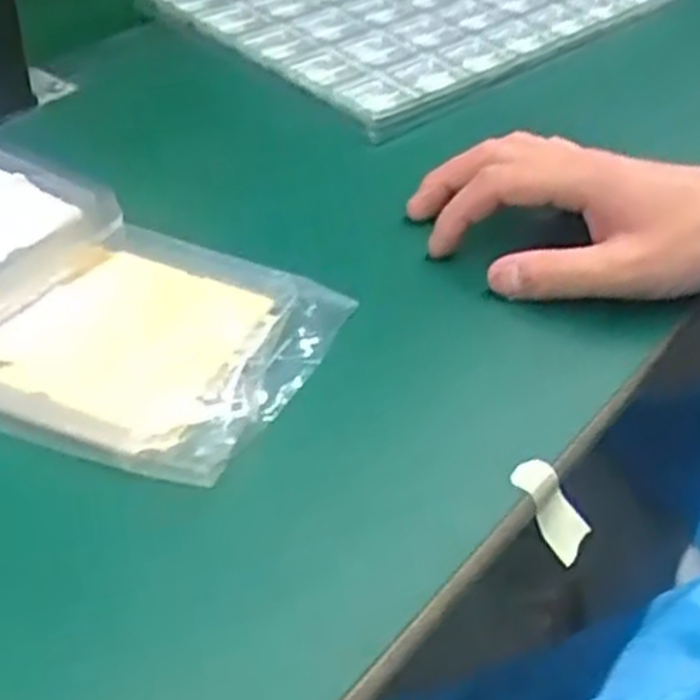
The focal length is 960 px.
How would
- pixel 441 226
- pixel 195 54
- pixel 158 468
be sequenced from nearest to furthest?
pixel 158 468
pixel 441 226
pixel 195 54

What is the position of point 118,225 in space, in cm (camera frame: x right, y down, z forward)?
(-9.8, -5.3, 40.8)

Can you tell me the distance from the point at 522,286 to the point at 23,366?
20.6cm

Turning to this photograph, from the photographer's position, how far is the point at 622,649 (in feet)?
1.76

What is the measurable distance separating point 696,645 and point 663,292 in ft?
0.69

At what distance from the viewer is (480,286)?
0.43 metres

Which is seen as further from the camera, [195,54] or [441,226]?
[195,54]

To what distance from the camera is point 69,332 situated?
0.38m

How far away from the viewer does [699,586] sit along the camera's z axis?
1.719ft

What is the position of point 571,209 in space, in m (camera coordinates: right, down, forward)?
(0.096, -0.061, 0.414)

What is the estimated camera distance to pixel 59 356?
36.7cm

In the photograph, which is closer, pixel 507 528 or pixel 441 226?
pixel 507 528

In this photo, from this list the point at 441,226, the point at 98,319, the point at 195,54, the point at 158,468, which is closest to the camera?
the point at 158,468

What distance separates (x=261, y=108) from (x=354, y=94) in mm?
87

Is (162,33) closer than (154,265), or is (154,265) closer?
(154,265)

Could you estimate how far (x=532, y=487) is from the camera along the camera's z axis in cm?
34.1

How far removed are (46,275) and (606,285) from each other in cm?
23.0

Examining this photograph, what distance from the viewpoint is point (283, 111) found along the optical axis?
610 millimetres

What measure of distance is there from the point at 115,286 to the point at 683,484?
0.41 metres

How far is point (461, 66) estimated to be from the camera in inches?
22.85

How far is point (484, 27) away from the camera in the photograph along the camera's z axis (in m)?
0.62

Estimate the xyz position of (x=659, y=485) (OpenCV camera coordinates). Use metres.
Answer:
(0.202, 0.088, 0.625)

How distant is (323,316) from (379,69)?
9.17 inches
